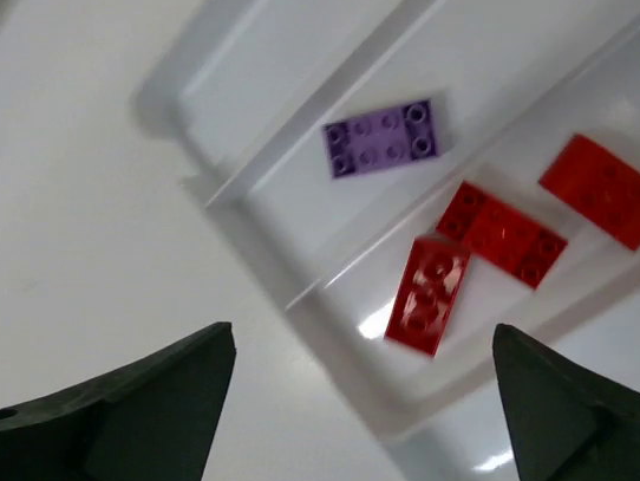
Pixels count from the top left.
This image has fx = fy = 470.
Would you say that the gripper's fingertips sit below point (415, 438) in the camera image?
nope

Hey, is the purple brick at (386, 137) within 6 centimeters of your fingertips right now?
nope

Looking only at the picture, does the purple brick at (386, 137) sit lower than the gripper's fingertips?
nope

